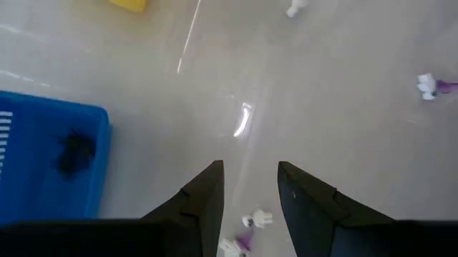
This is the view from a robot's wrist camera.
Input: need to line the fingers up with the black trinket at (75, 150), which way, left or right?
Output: Should be left.
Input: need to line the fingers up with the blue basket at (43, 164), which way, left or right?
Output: Should be left.
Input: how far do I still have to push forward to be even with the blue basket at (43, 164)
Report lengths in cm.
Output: 11 centimeters ahead.
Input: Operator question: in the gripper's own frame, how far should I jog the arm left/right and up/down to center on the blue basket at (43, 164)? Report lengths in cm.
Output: It's 20 centimeters left and 6 centimeters down.
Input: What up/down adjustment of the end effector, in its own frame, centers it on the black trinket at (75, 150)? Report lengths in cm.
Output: It's 4 centimeters down.
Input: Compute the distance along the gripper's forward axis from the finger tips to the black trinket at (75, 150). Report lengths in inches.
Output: Still 5 inches.
